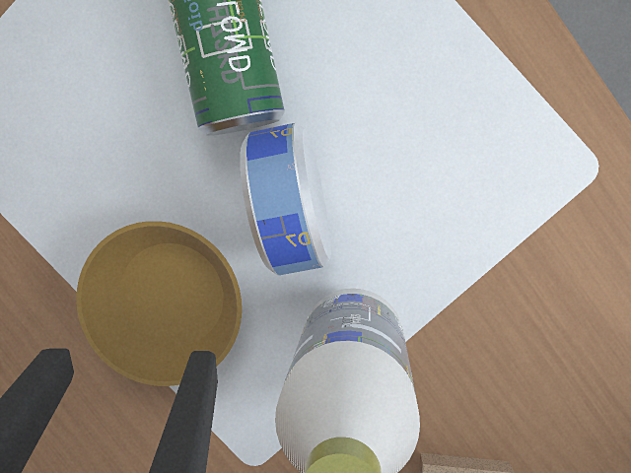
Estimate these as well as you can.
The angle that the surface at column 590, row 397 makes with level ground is 0 deg.
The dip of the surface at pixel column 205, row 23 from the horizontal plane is 6 deg.
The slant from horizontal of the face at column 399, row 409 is 61 deg.
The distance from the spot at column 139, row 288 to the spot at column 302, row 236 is 5.8 inches.
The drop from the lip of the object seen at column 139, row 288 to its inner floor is 1.0 inches.
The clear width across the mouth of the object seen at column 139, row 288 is 4.0 inches.
